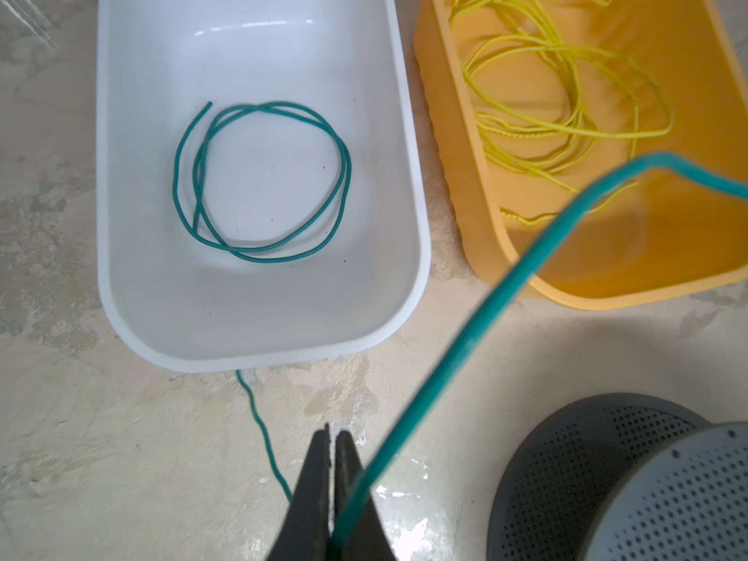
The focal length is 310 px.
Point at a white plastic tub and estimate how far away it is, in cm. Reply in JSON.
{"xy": [204, 310], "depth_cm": 21.3}
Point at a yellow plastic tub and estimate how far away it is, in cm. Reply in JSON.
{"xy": [674, 240], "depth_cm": 20.5}
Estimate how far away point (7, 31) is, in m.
0.243
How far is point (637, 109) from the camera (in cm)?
22.2
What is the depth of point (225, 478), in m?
0.200
